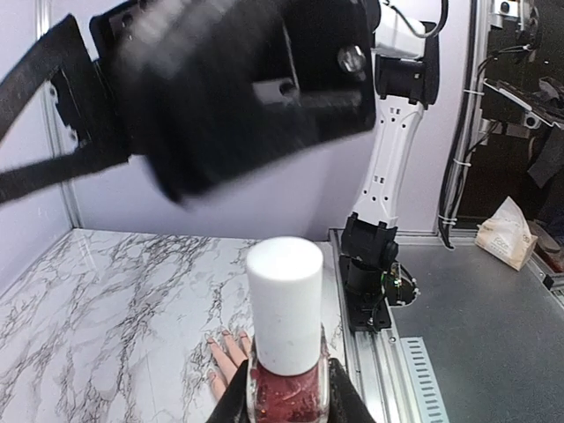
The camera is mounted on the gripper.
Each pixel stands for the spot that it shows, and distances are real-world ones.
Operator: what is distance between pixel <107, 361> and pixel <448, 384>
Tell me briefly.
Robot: ~0.498 m
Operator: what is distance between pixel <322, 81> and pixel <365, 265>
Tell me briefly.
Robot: ~0.434 m
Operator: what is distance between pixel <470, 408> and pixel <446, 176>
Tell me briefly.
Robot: ~0.505 m
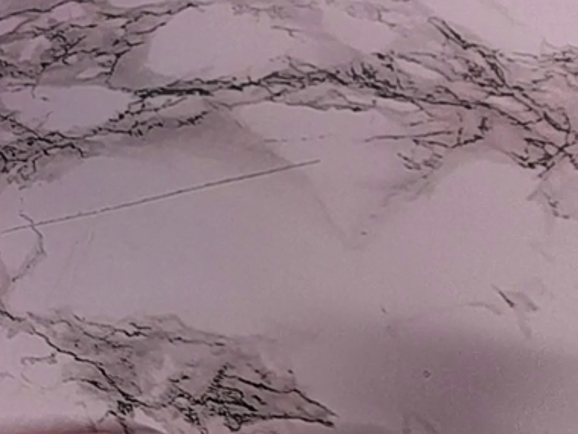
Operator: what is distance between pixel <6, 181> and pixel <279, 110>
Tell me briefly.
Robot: ~0.120 m
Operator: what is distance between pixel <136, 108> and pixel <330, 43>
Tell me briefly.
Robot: ~0.084 m
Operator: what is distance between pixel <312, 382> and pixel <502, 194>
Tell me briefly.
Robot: ~0.088 m
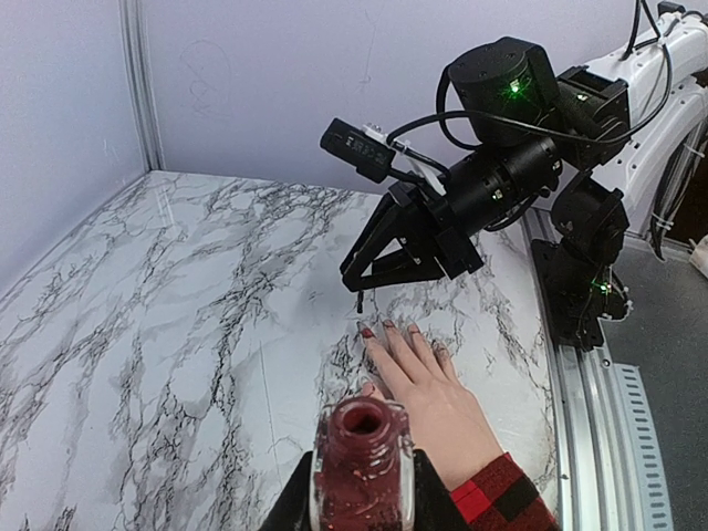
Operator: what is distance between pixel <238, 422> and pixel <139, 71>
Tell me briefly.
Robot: ~0.675 m
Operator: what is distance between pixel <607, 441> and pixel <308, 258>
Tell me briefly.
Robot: ~0.398 m
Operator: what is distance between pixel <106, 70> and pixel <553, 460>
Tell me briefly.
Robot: ~0.859 m
